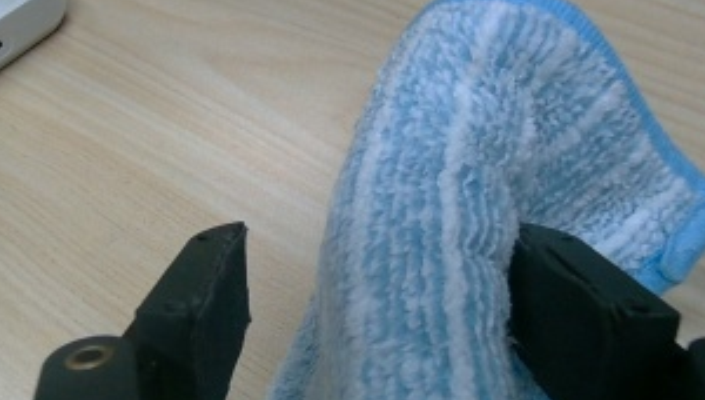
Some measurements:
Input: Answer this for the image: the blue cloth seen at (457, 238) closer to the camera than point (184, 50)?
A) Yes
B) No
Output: A)
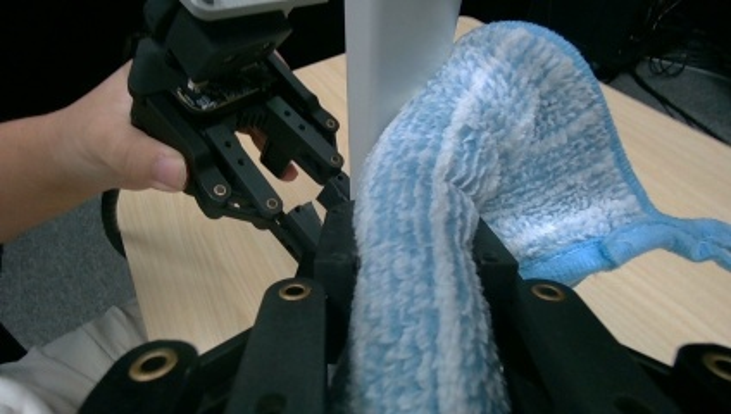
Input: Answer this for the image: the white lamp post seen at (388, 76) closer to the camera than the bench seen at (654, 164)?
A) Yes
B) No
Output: A)
